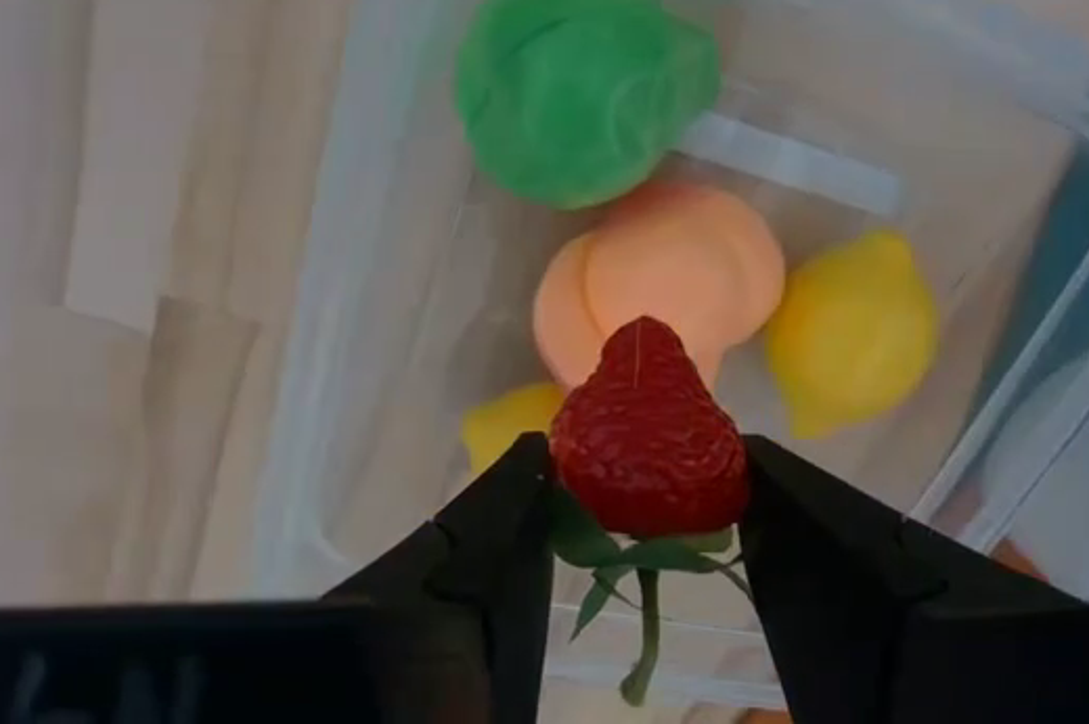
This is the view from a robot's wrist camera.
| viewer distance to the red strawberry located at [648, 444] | 89 millimetres |
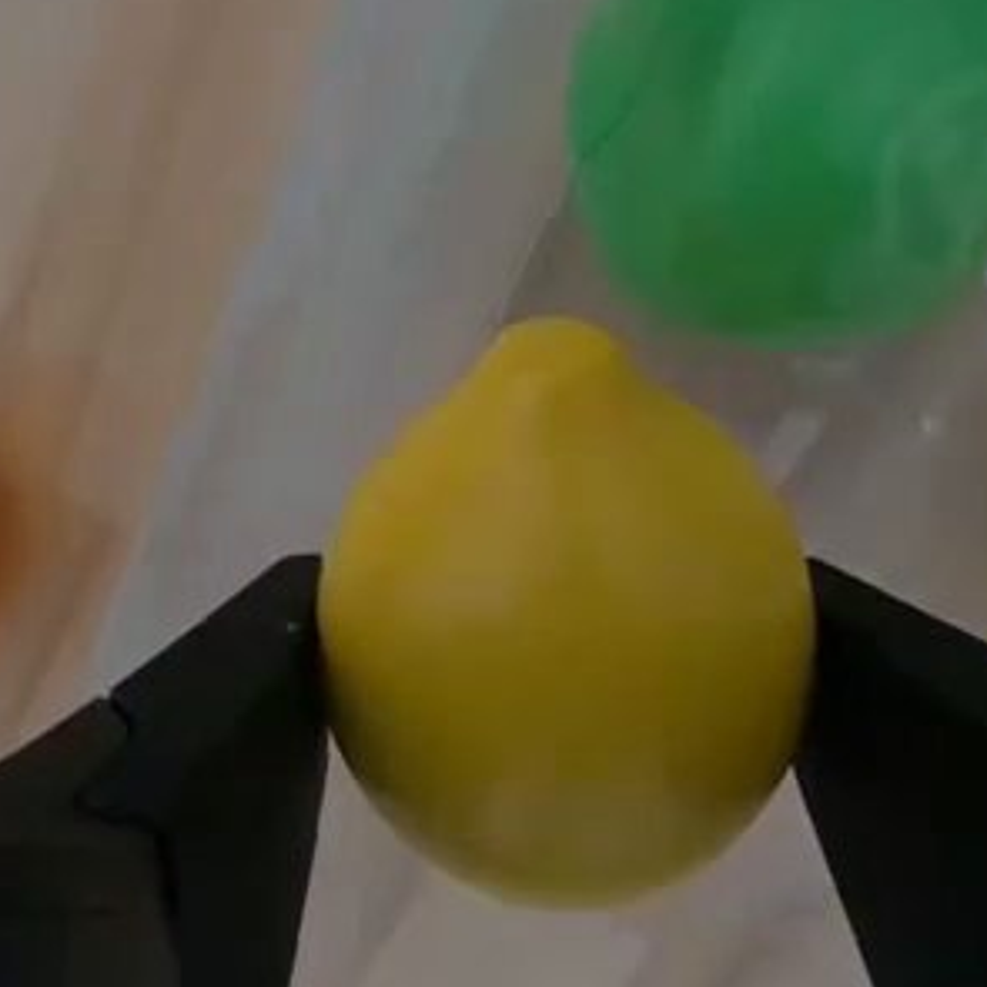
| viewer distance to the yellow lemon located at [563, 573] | 81 millimetres |
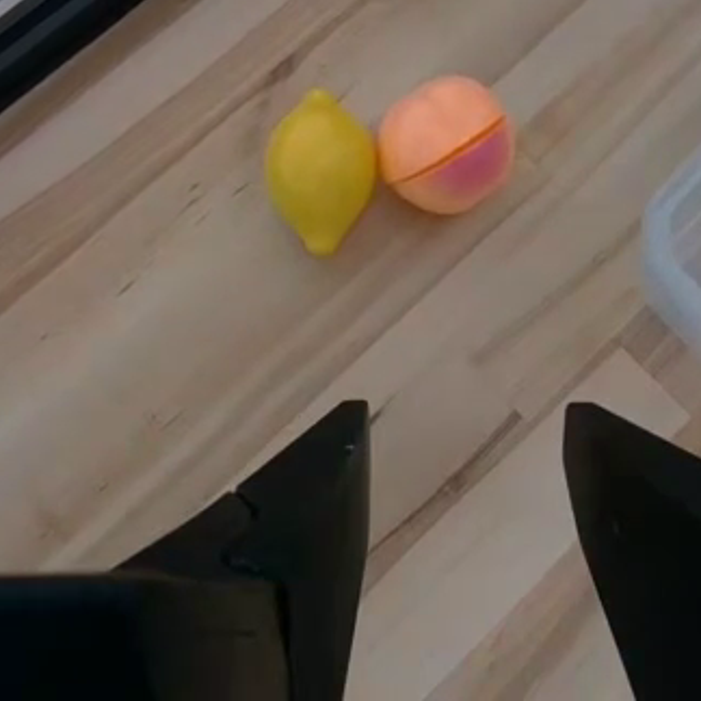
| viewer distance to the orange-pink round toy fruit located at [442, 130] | 258 millimetres |
